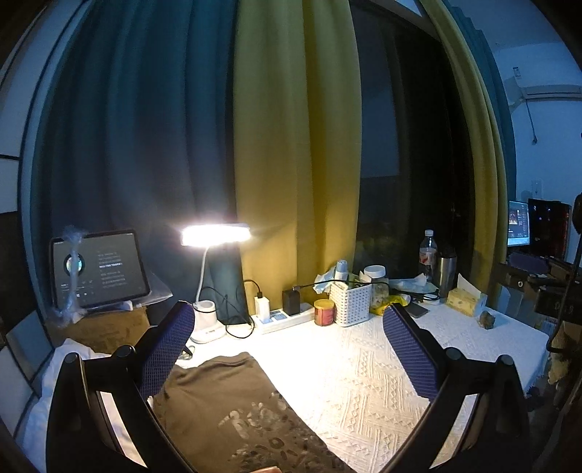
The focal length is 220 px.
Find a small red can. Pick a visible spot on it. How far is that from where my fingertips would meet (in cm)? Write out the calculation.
Where the fingertips would meet: at (289, 298), depth: about 13.1 cm
Small red can: at (323, 311), depth: about 58.5 cm
Forward = object depth - fingertip depth = 58.5 - 13.1 = 45.4 cm
Right of the fingertips: about 9.5 cm
Down from the fingertips: about 16.2 cm
Distance = sqrt(forward^2 + right^2 + down^2) = sqrt(45.4^2 + 9.5^2 + 16.2^2) = 49.1 cm
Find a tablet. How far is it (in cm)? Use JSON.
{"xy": [98, 269], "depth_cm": 35.2}
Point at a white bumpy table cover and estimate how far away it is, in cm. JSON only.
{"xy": [363, 368], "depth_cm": 40.4}
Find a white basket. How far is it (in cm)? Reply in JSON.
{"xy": [350, 303], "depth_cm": 56.8}
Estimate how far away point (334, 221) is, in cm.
60.0
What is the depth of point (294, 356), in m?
0.467
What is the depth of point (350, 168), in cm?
55.3
